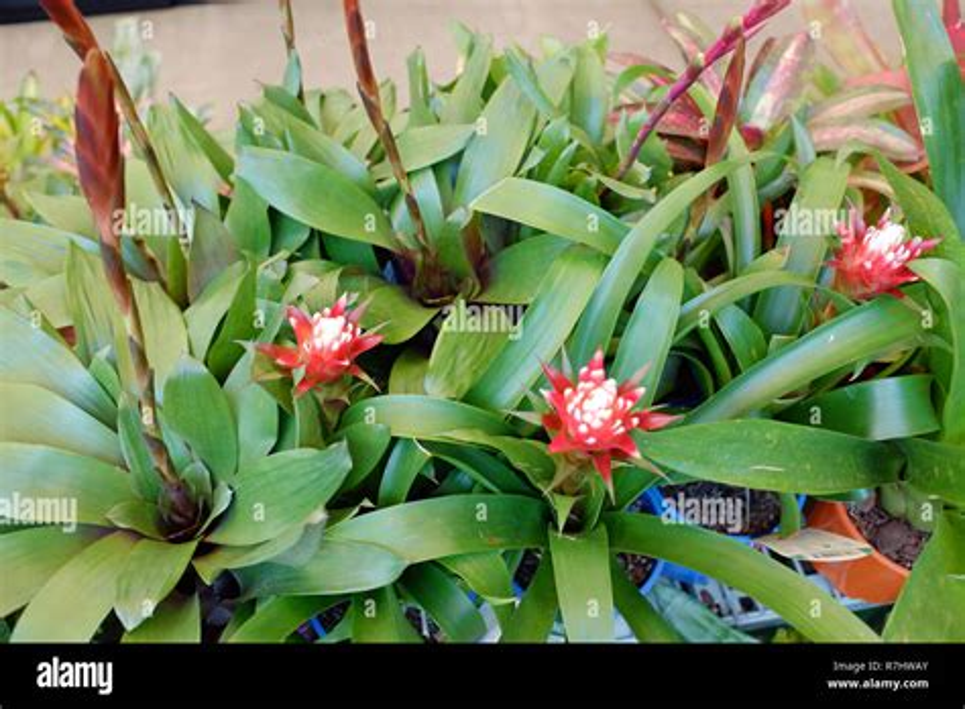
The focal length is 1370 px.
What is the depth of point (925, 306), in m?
1.027
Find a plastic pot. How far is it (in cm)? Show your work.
Location: (695, 573)
Endpoints: (664, 567), (803, 508)
Size in pixels = √((803 - 664)² + (567 - 508)²) = 151 px
True size ≈ 12.0 cm
Distance = focal length · true size / size in pixels = 1370 · 12.0 / 151 = 108.9 cm
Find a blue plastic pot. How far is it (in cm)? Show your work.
Location: (660, 565)
Endpoints: (518, 597), (662, 506)
Size in pixels = √((662 - 518)² + (597 - 506)²) = 170 px
True size ≈ 13.7 cm
Distance = focal length · true size / size in pixels = 1370 · 13.7 / 170 = 110.4 cm
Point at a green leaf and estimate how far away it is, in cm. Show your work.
Location: (740, 573)
Endpoints: (605, 514), (878, 638)
Size in pixels = √((878 - 605)² + (638 - 514)²) = 300 px
True size ≈ 21.5 cm
Distance = focal length · true size / size in pixels = 1370 · 21.5 / 300 = 98.2 cm
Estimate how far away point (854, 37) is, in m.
1.364
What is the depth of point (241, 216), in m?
1.143
